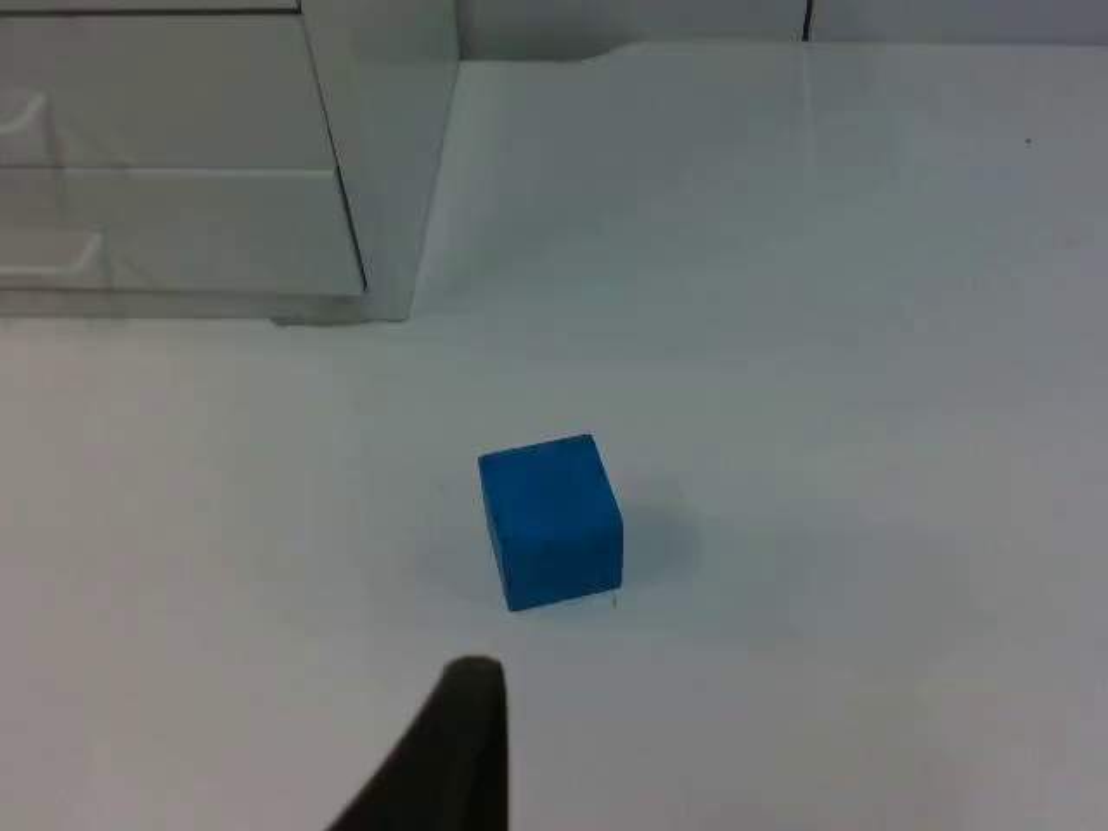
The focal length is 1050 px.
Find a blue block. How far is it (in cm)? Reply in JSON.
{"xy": [556, 523], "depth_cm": 40.7}
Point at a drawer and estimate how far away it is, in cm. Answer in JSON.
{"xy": [244, 232], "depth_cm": 50.8}
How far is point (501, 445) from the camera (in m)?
0.495
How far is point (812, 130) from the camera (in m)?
0.639
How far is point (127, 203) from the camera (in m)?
0.498
